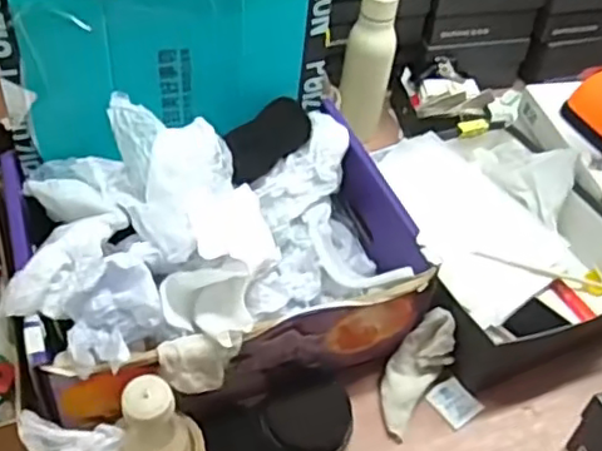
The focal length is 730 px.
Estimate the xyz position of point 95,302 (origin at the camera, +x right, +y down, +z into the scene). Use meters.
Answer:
(-0.182, 0.068, 0.651)

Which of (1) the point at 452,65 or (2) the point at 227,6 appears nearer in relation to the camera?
(2) the point at 227,6

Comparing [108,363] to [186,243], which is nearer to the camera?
[108,363]

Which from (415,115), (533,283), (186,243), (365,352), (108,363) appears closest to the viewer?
(108,363)

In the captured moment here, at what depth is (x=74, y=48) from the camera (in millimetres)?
736

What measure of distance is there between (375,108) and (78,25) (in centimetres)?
46.7

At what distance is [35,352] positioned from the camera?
63.4 centimetres

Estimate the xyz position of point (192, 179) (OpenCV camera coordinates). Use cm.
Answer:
(-10.9, -4.6, 73.6)

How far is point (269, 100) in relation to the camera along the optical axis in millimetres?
834

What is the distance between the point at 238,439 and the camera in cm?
73.6

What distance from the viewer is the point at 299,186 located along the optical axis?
2.713 feet

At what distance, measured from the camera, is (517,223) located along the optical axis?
3.044ft

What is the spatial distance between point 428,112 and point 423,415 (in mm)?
456

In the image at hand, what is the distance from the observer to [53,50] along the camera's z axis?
73.1 centimetres

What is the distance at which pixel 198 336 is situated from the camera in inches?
26.03

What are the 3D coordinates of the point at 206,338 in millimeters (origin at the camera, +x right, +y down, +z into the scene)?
(-85, 102, 663)

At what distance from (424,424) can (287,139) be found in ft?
1.130

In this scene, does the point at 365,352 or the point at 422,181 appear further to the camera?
the point at 422,181

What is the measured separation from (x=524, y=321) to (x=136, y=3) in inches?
22.08

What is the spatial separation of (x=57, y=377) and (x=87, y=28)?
34.2 cm

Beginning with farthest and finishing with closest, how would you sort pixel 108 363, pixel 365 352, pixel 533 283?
pixel 533 283
pixel 365 352
pixel 108 363

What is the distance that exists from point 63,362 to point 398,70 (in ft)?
2.231

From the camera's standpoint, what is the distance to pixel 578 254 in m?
0.930
